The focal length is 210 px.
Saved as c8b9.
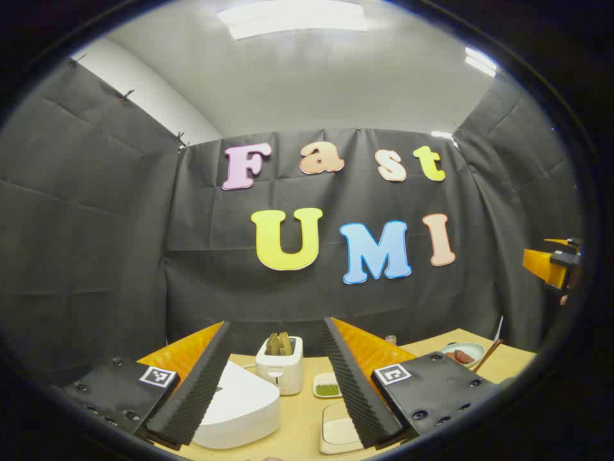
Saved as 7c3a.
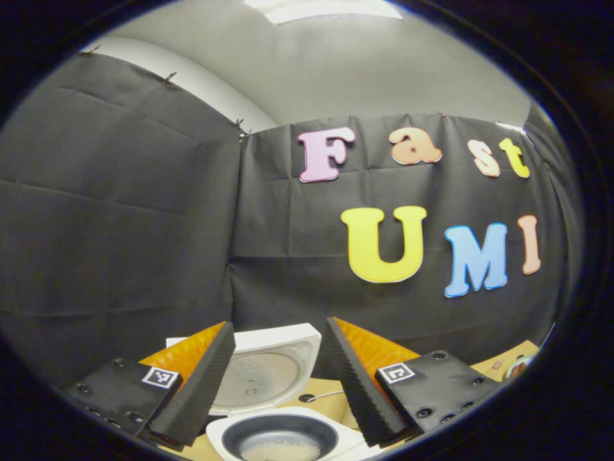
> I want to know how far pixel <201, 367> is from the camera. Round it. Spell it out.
three inches
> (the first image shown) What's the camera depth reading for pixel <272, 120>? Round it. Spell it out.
one hundred three inches
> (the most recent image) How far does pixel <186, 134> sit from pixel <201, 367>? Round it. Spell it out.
forty inches
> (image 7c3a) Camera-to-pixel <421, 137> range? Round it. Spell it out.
thirty-two inches
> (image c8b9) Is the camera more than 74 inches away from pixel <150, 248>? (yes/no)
no
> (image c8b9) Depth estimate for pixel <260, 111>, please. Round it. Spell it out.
ninety-five inches
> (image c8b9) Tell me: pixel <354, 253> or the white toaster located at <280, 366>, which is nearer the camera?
the white toaster located at <280, 366>
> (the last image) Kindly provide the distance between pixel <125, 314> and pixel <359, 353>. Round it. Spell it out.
twenty-nine inches
